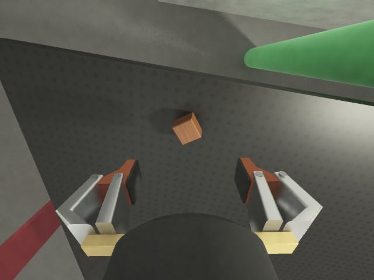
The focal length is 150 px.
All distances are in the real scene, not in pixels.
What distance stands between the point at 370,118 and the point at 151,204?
32.7 centimetres

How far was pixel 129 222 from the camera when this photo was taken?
0.312 meters

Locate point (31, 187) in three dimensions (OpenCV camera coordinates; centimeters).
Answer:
(-154.4, 47.2, 149.4)

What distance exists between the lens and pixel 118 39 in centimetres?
81.5

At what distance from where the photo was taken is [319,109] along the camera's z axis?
171 millimetres

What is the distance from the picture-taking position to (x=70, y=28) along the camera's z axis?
0.814m

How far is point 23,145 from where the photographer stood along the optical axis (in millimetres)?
1243

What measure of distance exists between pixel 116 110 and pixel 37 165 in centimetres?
19.6

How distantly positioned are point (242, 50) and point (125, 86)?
80.7cm

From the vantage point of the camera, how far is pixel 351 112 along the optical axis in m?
0.169

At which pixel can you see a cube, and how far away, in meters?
(187,129), 0.171 meters

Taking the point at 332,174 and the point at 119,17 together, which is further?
the point at 119,17

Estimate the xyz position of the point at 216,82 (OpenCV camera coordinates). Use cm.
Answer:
(3.3, -6.4, 16.8)

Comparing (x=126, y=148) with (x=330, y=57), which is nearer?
(x=126, y=148)

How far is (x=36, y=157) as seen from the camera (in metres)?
0.252

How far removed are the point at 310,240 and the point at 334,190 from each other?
12.9 centimetres

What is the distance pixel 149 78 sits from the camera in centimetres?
17.3

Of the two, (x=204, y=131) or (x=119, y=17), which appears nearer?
(x=204, y=131)
